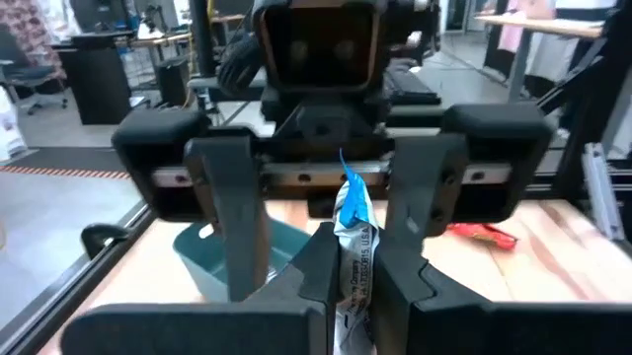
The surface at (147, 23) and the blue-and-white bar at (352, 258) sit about 5055mm from each other.
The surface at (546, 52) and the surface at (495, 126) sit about 3746mm from each other.
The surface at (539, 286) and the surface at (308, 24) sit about 437mm from each other.
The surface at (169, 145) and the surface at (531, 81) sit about 3914mm from each other.
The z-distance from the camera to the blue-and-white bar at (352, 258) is 89mm.
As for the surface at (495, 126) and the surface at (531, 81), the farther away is the surface at (531, 81).
